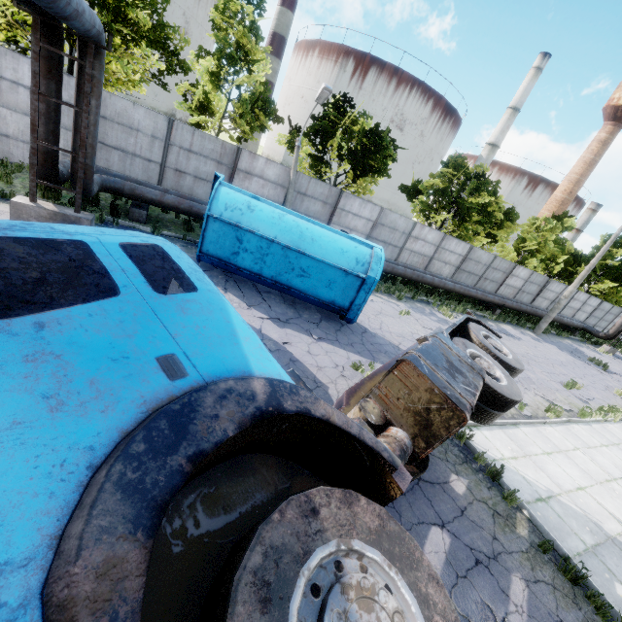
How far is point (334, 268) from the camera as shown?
966 cm

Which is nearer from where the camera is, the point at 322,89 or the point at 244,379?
the point at 244,379

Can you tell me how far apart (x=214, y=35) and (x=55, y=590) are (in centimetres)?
2141

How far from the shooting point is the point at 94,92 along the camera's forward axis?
26.8 ft

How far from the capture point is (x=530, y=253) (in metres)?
29.2

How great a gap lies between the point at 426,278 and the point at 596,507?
42.7ft

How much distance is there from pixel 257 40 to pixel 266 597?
72.5 feet

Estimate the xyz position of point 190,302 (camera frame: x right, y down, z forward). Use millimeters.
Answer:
(-862, -59, 2215)

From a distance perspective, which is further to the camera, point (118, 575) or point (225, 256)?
point (225, 256)

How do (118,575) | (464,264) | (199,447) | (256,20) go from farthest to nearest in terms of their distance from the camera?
1. (464,264)
2. (256,20)
3. (199,447)
4. (118,575)

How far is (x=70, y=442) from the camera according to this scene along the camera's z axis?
122 cm

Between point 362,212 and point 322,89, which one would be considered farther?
point 362,212

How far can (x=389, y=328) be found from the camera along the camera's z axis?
40.7ft

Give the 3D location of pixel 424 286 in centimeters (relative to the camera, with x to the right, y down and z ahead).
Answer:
(811, -177, 2227)

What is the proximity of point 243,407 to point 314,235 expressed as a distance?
8481 mm

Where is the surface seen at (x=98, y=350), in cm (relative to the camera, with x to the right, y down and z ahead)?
(-108, 20, 158)

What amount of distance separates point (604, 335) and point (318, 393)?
33.7 m

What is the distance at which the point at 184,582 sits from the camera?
4.73ft

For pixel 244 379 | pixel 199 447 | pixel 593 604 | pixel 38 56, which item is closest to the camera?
pixel 199 447

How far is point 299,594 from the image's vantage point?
1306mm

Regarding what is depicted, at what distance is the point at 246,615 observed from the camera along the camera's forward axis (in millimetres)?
1167

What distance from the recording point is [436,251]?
857 inches

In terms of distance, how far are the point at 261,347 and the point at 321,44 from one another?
9994 cm
